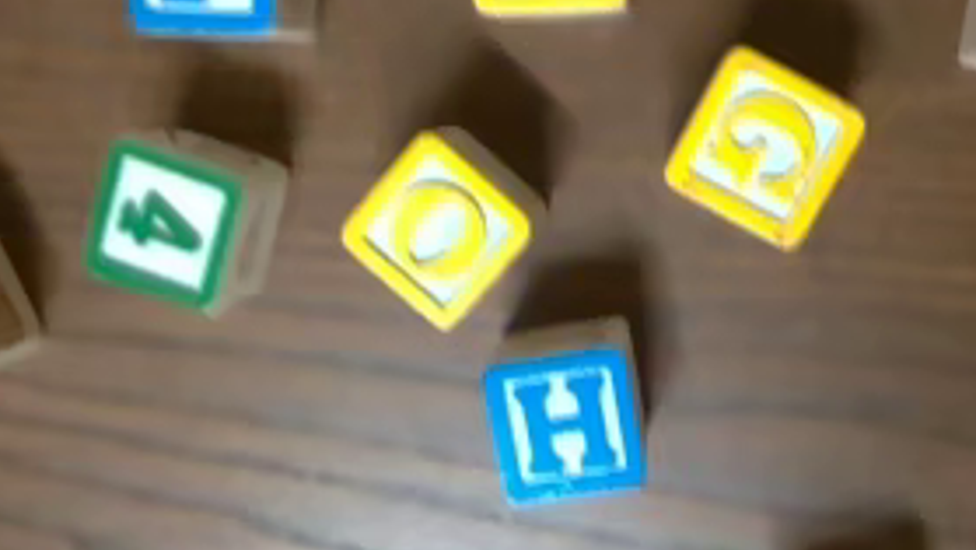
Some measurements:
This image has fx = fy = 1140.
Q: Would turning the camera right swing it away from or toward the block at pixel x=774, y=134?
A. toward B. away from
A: A
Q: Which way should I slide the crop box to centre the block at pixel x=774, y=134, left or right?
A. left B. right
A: B
